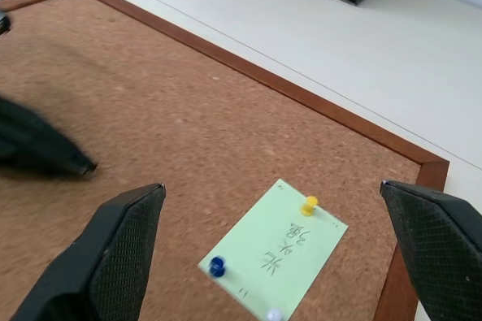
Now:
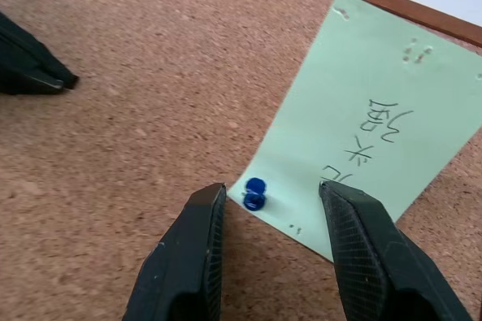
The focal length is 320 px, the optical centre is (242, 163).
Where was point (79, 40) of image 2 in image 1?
[99, 137]
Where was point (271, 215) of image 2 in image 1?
[228, 281]
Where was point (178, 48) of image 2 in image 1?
[172, 147]
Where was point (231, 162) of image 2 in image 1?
[203, 240]
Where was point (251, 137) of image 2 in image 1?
[219, 222]
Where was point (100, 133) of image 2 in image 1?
hidden
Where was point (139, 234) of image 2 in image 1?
hidden
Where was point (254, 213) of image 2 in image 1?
[216, 280]
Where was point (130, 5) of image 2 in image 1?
[138, 108]
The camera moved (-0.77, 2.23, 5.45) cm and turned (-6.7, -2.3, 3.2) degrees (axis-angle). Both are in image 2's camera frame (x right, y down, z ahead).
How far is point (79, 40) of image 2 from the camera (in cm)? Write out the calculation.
Same point in image 1: (99, 137)
Lens distortion: small
With the camera's turn undone = (99, 137) rotated by (6.7, 2.3, -3.2) degrees = (110, 107)
Shift in y = 107 − 40 = 67 px
Pixels from centre = 107 − 163 = -56 px
Depth = (focal length × move down − pixels from centre × move ahead) ÷ shift = (320 × 2.23 − (-56) × 5.45) ÷ 67 = (713.6 − (-305.2)) ÷ 67 = 1018.8 ÷ 67 = 15.2 cm
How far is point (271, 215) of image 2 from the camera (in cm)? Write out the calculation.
Same point in image 1: (228, 281)
Lens distortion: small
With the camera's turn undone = (228, 281) rotated by (6.7, 2.3, -3.2) degrees = (246, 240)
Shift in x = 246 − 271 = -25 px
Pixels from centre = 246 − 242 = 4 px
Depth = (focal length × move right − pixels from centre × move ahead) ÷ shift = (320 × (-0.77) − 4 × 5.45) ÷ (-25) = (-246.4 − 21.8) ÷ (-25) = -268.2 ÷ (-25) = 10.7 cm
